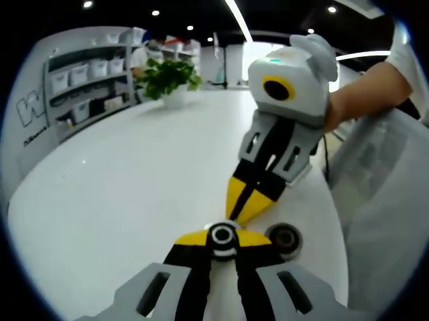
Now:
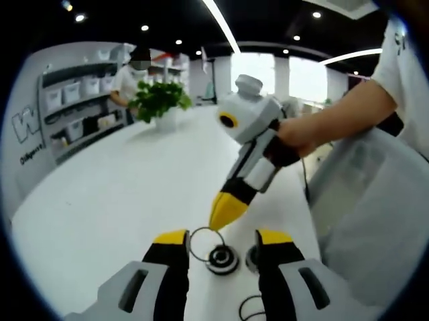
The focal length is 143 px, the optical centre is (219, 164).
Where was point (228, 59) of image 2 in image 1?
[240, 47]
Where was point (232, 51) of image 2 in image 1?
[245, 40]
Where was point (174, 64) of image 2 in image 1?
[185, 49]
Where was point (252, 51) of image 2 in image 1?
[265, 40]
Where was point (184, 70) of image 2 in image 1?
[195, 56]
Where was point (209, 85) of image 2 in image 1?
[220, 70]
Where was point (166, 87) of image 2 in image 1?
[176, 65]
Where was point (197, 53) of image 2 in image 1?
[208, 39]
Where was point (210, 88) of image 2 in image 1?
[221, 73]
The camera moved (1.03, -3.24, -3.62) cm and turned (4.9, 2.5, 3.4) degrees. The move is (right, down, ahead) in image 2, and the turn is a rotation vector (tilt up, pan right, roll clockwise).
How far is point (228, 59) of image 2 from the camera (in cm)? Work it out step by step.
In image 1: (240, 47)
Lens distortion: too large to triangulate
Estimated depth ≈ 414.2 cm
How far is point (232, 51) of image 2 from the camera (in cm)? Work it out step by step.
In image 1: (245, 40)
Lens distortion: too large to triangulate
Estimated depth ≈ 396.7 cm
